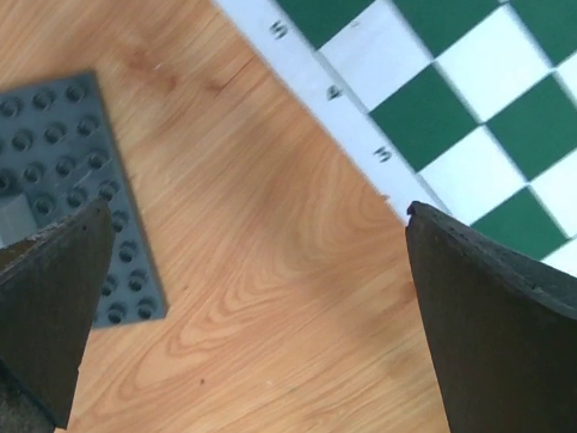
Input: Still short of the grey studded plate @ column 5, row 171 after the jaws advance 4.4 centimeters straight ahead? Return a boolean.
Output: true
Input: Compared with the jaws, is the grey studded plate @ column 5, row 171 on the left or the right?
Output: left
